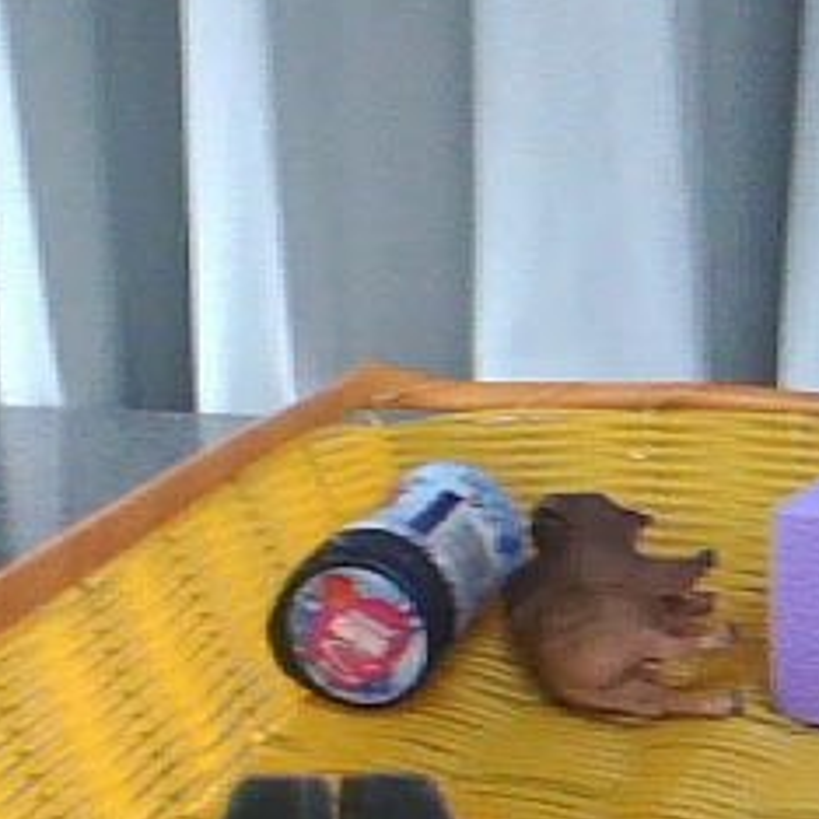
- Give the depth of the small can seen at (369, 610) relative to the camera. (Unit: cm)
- Around 46 cm
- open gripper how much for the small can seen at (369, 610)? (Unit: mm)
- Around 43 mm
